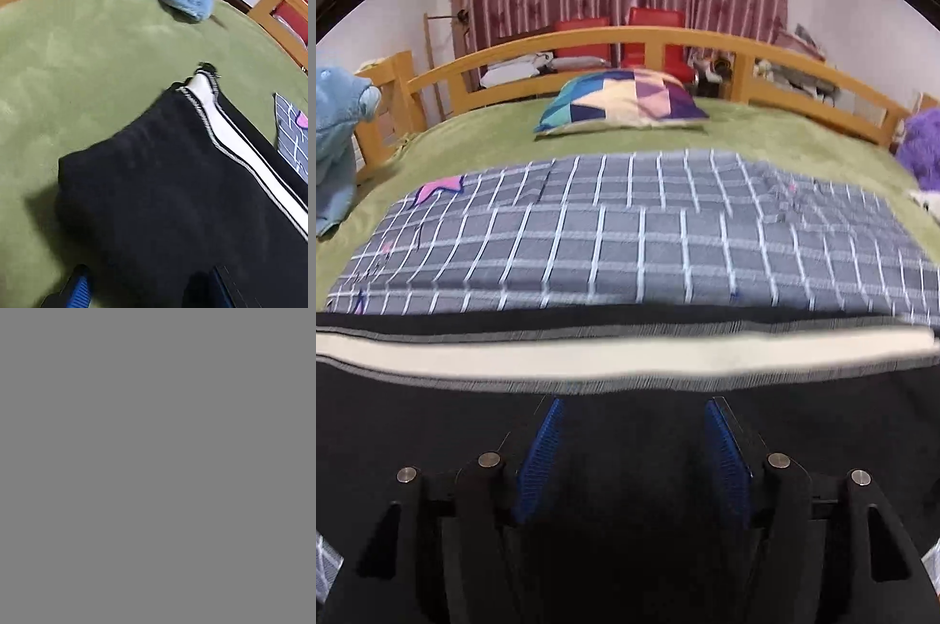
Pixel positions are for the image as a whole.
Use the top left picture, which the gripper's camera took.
When pixel (250,5) and the green blanket located at (27,59) are compared by camera distance, the farther is pixel (250,5).
When pixel (251,61) and pixel (145,142) are compared by camera distance, the farther is pixel (251,61).
When pixel (9,59) and pixel (277,112) are compared by camera distance, the farther is pixel (277,112).
When pixel (217,178) and pixel (154,172) are compared by camera distance, the farther is pixel (217,178).
